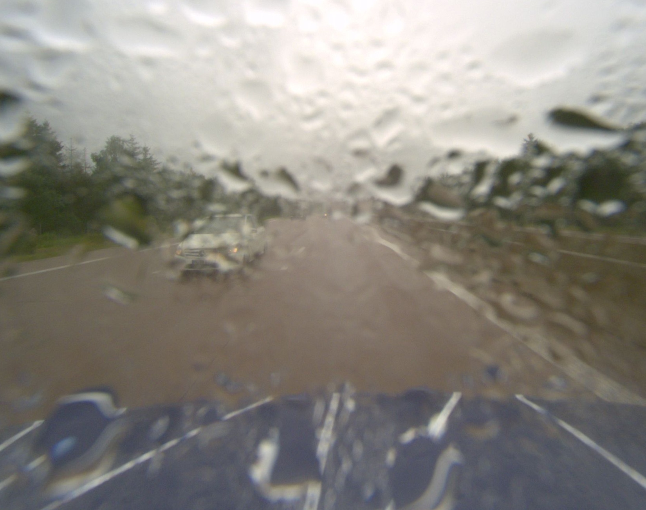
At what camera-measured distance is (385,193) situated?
3713mm

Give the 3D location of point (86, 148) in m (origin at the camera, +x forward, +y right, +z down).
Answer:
(40.88, -27.07, -12.38)

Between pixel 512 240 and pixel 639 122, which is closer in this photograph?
pixel 512 240

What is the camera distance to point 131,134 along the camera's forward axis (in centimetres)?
4556

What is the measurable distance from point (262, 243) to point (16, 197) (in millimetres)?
34374

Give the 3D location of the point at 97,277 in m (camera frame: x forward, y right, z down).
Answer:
(10.35, -6.28, 0.58)

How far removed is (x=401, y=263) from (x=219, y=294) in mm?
5567

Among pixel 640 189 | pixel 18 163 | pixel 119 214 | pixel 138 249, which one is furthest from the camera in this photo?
pixel 640 189

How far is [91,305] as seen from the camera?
7.22 meters

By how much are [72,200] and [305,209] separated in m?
35.6

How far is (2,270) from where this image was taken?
1252 centimetres

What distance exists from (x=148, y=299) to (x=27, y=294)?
321 cm

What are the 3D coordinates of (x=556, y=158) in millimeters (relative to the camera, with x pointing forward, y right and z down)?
(69982, 48386, -19909)

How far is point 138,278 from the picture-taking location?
33.0ft

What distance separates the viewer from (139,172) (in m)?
41.3

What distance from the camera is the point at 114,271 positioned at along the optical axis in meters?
11.4

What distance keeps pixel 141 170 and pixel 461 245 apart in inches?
1847

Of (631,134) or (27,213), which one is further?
(631,134)

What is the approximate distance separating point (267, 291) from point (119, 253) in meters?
12.5

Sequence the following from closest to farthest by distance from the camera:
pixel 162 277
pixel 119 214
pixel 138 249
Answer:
1. pixel 162 277
2. pixel 138 249
3. pixel 119 214

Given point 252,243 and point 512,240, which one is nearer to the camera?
point 252,243

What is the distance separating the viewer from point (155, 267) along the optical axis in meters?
11.8

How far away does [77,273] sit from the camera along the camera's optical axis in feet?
37.1
